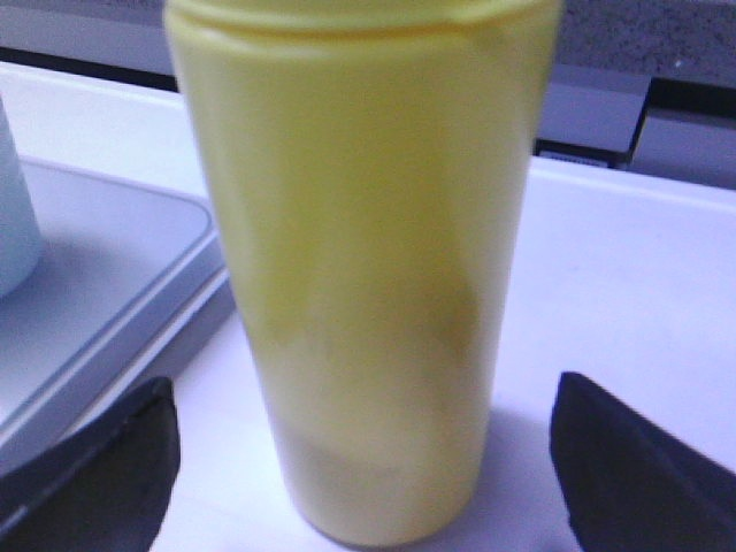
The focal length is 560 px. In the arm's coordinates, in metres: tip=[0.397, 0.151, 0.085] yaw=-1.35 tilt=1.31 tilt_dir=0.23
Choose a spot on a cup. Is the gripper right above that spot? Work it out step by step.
Cup: at (363, 129)
Where the gripper would land: (379, 418)
Offset right in the image ≈ 0.000 m
Offset up in the image ≈ -0.006 m (as if seen from straight overhead; perspective puts the point's pixel above the landing spot)
Image right, in the arm's axes = (cos(yaw), sin(yaw)) = (cos(-1.35), sin(-1.35)) = (0.219, -0.976)
Image up, in the arm's axes = (-sin(yaw), cos(yaw)) = (0.976, 0.219)
Move = offset right · image right + offset up · image up = 0.000 · (0.219, -0.976) + (-0.006) · (0.976, 0.219) = (-0.006, -0.001) m
Target = tip + move = (0.397, 0.151) + (-0.006, -0.001) = (0.391, 0.150) m
Distance to move = √((-0.006)² + (-0.001)²) = 0.006 m
Lined up (within 0.02 m)? 0.006 < 0.02, so yes
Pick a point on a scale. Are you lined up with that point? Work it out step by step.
Scale: at (127, 292)
Where the gripper would land: (379, 418)
Offset right in the image ≈ -0.085 m
Offset up in the image ≈ 0.075 m
Image right, in the arm's axes = (cos(yaw), sin(yaw)) = (cos(-1.35), sin(-1.35)) = (0.219, -0.976)
Image up, in the arm's axes = (-sin(yaw), cos(yaw)) = (0.976, 0.219)
Move = offset right · image right + offset up · image up = -0.085 · (0.219, -0.976) + 0.075 · (0.976, 0.219) = (0.055, 0.099) m
Target = tip + move = (0.397, 0.151) + (0.055, 0.099) = (0.452, 0.250) m
Distance to move = √(0.055² + 0.099²) = 0.113 m
Lined up (within 0.02 m)? 0.113 ≥ 0.02, so no
